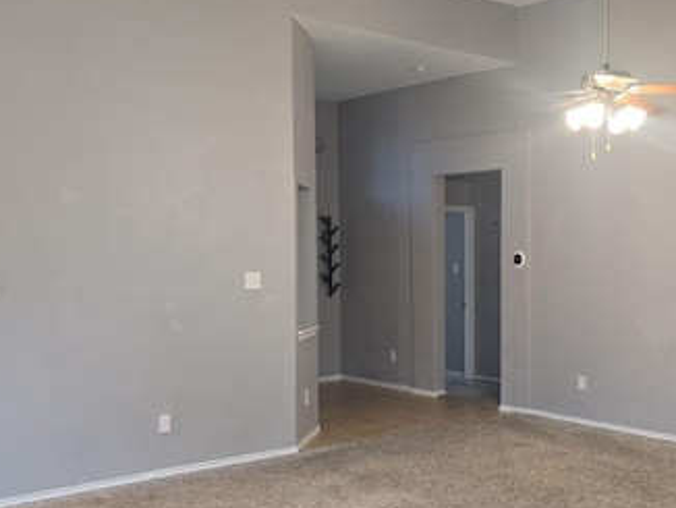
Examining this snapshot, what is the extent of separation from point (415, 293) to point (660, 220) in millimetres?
2884

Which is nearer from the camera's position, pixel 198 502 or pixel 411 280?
pixel 198 502

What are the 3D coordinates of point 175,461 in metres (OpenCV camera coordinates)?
(-1.02, 1.33, 5.51)

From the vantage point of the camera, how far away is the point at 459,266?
366 inches

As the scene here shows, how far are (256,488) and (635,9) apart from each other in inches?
174

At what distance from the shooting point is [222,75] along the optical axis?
565 cm

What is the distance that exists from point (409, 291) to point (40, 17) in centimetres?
443

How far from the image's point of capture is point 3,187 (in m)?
4.95

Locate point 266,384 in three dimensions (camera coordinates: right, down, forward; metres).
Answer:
(-0.47, 0.90, 5.83)

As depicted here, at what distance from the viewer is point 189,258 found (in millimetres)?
5542

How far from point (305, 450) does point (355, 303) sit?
3.25m

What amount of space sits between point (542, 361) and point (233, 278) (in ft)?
9.36

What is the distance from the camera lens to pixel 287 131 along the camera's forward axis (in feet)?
19.4

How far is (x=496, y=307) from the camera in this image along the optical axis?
902 centimetres

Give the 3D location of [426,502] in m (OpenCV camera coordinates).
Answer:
(0.50, 1.42, 4.72)

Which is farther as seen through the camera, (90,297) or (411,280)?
(411,280)

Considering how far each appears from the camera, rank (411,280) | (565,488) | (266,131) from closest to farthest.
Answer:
(565,488) < (266,131) < (411,280)

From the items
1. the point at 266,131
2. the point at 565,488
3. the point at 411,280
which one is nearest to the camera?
the point at 565,488

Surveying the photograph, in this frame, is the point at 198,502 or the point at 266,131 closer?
the point at 198,502

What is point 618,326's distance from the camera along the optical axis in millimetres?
6340

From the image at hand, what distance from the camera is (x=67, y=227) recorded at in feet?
16.9

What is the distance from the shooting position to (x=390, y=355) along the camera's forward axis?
28.6 feet

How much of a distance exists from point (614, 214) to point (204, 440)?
11.4 ft
